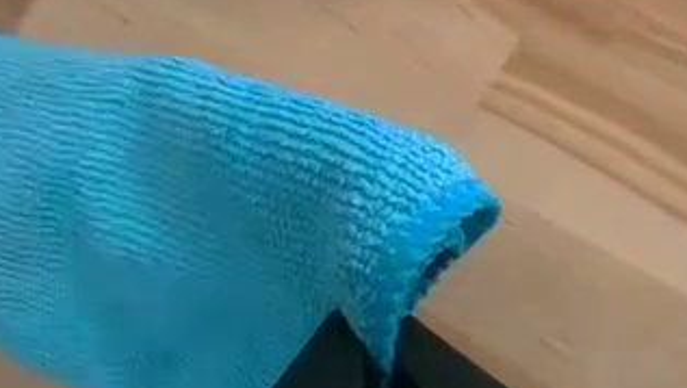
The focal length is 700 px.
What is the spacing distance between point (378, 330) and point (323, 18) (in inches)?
4.93

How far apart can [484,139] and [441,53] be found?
0.088 ft

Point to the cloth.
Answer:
(37,202)

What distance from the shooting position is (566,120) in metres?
0.181

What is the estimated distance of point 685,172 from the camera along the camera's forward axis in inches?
6.81

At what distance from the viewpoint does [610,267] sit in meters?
0.172

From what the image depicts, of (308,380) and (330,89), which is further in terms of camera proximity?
(330,89)

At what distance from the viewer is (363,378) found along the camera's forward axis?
8.1cm

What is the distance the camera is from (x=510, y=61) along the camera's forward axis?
0.187 meters

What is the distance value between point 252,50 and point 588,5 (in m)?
0.091

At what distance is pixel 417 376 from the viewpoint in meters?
0.081

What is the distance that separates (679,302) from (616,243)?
0.019 meters

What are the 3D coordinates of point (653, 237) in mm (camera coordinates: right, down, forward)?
(74, 11, 171)

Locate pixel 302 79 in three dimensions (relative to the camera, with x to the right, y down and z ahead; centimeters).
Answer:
(-1.2, -3.2, 19.7)

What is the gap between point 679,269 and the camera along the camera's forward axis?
0.553 feet

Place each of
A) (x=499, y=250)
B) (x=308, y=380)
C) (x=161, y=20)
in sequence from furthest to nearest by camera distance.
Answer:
(x=161, y=20), (x=499, y=250), (x=308, y=380)

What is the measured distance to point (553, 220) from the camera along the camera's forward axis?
0.177m
